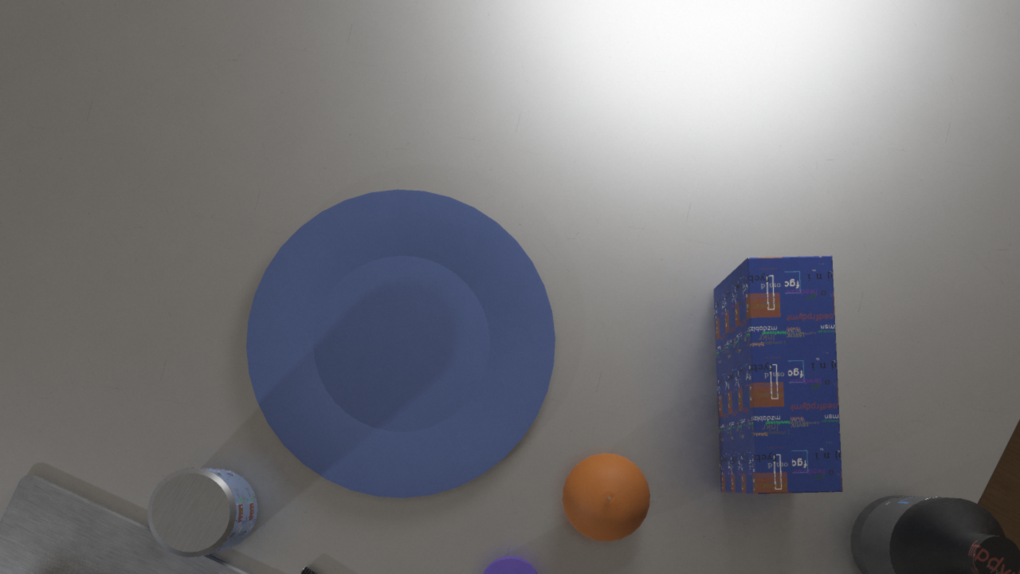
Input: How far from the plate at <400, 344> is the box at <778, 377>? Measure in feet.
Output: 1.1 feet.
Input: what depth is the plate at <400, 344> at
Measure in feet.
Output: 4.8 feet.
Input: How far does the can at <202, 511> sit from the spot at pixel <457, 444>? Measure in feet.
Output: 0.7 feet.
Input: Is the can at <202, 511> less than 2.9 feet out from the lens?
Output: No.
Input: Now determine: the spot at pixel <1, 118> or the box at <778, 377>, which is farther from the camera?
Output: The spot at pixel <1, 118>.
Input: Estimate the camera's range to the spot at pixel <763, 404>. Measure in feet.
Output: 4.1 feet.
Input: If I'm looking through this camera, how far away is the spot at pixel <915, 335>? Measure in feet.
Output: 4.8 feet.
